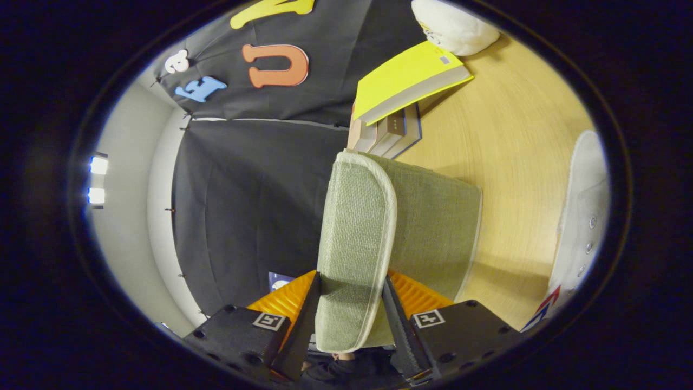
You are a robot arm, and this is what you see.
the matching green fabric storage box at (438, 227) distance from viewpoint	147mm
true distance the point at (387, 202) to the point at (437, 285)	127mm
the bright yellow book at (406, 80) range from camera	216mm
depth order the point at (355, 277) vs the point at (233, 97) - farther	the point at (233, 97)
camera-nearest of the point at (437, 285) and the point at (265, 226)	the point at (437, 285)
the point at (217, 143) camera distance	779mm
